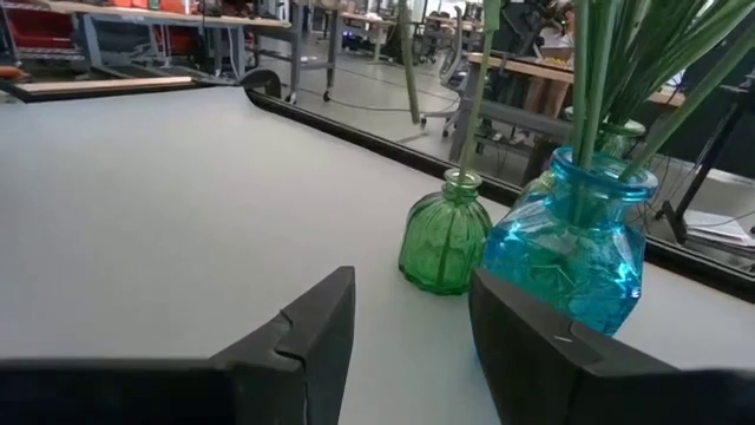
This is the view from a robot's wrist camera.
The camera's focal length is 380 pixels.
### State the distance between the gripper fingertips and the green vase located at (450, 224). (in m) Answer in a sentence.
The distance separating the green vase located at (450, 224) from the fingertips is 0.15m.

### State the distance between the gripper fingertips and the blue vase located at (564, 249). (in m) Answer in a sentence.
The distance separating the blue vase located at (564, 249) from the fingertips is 0.09m.

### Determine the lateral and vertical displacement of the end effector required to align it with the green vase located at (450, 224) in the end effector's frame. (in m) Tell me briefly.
Move the gripper 0.04m right and 0.04m down.

